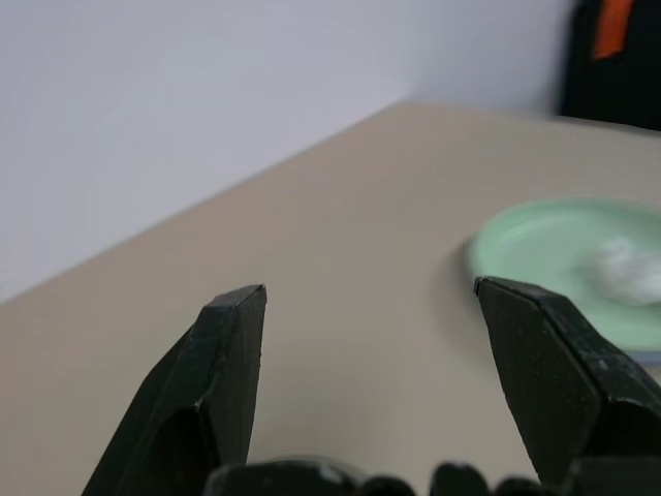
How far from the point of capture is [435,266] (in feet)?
1.27

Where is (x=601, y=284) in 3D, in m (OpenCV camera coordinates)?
(0.215, 0.027, 0.321)

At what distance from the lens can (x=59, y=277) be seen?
1.580ft

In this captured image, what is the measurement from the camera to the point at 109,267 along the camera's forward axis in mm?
481

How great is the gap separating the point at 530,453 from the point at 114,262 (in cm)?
50.7

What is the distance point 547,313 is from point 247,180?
569 millimetres

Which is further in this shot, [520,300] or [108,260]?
[108,260]

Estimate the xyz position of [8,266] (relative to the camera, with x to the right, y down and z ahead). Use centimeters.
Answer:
(-39.2, 1.8, 49.0)

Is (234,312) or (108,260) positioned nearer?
(234,312)

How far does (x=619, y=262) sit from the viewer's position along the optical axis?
1.093 feet

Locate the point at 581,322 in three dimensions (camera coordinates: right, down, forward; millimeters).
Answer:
(45, 13, 72)

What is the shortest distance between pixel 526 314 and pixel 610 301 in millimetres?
292

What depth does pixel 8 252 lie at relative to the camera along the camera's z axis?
1.594 ft

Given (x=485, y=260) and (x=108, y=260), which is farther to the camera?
(x=108, y=260)

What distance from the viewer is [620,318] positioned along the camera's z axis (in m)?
0.30

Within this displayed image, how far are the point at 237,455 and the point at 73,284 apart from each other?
0.48 metres

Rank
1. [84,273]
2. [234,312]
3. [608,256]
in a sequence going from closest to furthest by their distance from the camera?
[234,312] < [608,256] < [84,273]

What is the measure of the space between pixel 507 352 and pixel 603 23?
1237 mm

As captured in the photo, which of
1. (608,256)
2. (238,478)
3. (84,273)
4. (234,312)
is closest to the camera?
(238,478)

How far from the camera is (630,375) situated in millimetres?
61

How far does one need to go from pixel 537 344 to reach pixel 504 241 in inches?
13.26

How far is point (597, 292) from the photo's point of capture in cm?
31.7

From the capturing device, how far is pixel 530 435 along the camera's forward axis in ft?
0.26
